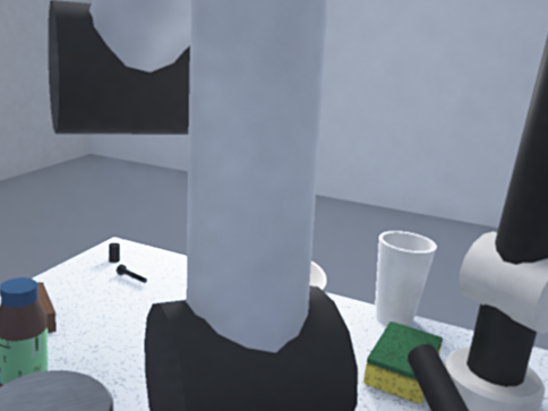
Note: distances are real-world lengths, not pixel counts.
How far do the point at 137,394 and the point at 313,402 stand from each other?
26.8 cm

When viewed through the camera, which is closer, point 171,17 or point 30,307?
point 171,17

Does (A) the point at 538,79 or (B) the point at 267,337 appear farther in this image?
(A) the point at 538,79

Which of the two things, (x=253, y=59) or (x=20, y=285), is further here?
(x=20, y=285)

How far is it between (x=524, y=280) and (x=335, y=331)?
24.7 centimetres

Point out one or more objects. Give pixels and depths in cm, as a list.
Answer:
- cup (401,275): 64.5 cm
- bottle (19,331): 46.0 cm
- sponge (393,361): 54.9 cm

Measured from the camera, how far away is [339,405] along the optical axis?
0.30 metres

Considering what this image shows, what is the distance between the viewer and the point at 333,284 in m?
2.58

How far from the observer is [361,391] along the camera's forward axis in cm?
54.9

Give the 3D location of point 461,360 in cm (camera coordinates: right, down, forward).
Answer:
(18.2, 15.1, 55.5)

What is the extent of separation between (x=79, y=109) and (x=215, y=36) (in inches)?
5.36

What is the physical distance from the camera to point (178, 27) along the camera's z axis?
13.39 inches

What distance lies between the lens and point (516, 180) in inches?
19.11

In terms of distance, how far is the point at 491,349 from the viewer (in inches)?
20.33

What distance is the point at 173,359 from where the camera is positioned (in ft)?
0.91

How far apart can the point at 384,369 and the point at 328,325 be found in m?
0.27

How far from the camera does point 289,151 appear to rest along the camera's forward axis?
0.27 metres

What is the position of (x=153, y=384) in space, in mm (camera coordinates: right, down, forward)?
(-70, 103, 320)
